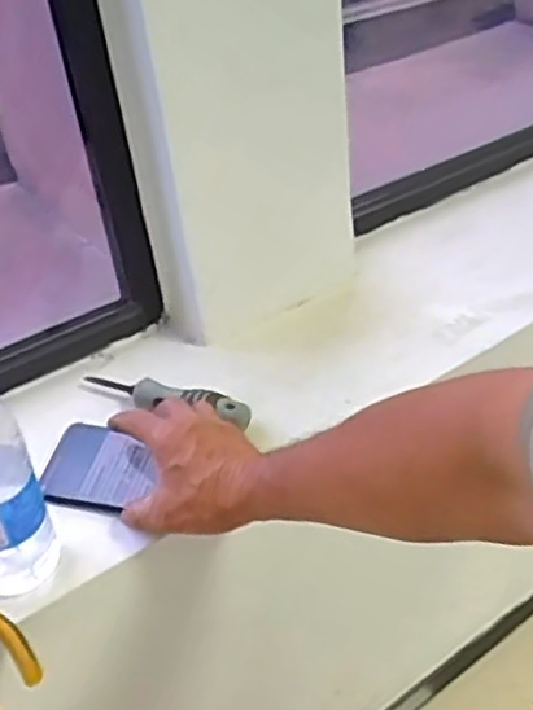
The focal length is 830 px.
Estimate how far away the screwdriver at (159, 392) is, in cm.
76.0
